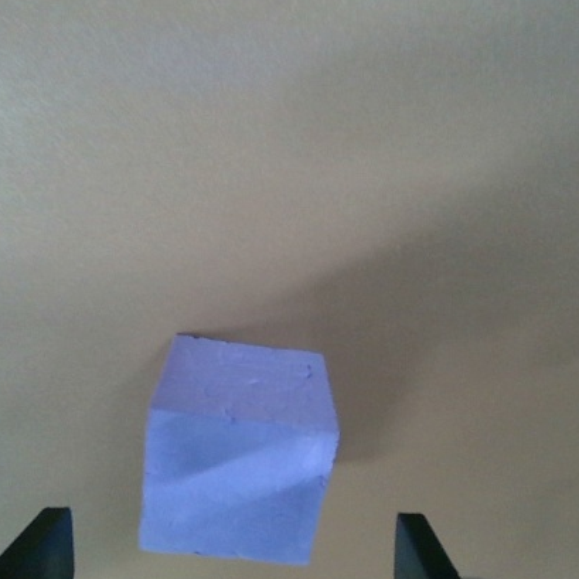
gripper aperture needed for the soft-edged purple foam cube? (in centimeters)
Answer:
6.2 centimetres
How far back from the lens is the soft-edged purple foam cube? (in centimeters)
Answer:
17.7 centimetres
